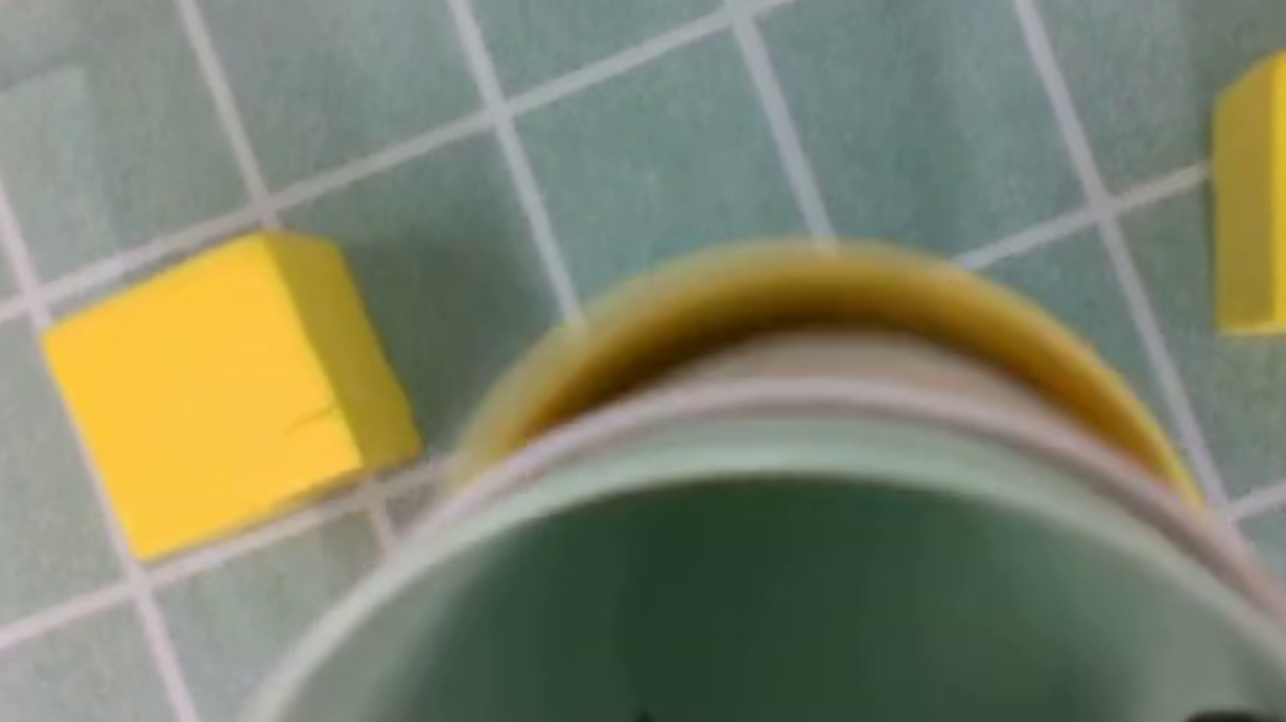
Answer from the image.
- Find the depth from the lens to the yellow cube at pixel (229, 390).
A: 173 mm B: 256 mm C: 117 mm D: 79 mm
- B
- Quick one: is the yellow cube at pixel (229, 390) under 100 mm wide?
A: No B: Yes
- B
